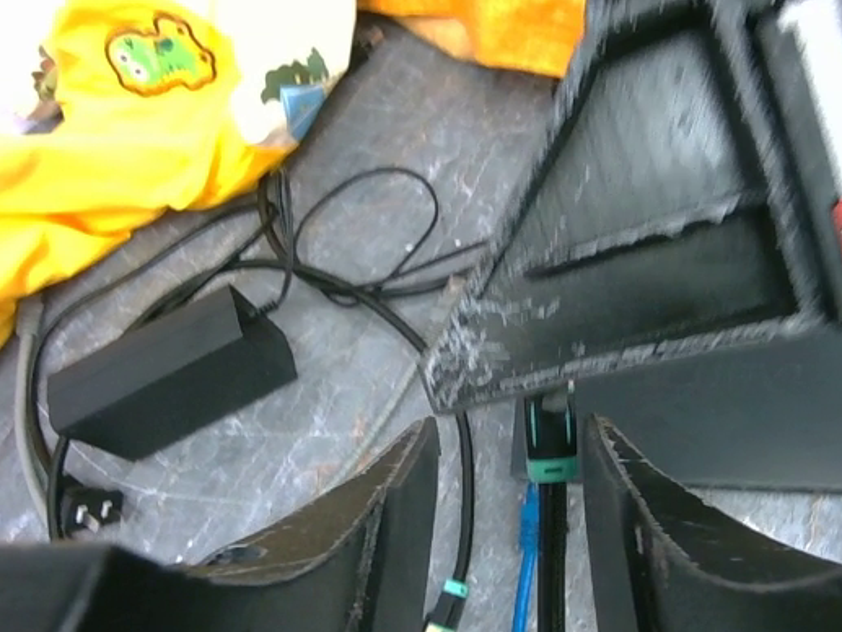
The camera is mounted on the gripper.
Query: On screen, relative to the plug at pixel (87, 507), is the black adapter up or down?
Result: Up.
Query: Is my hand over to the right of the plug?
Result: Yes.
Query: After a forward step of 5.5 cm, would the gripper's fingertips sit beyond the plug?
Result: No.
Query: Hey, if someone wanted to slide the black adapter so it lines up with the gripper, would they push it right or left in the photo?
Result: Right.
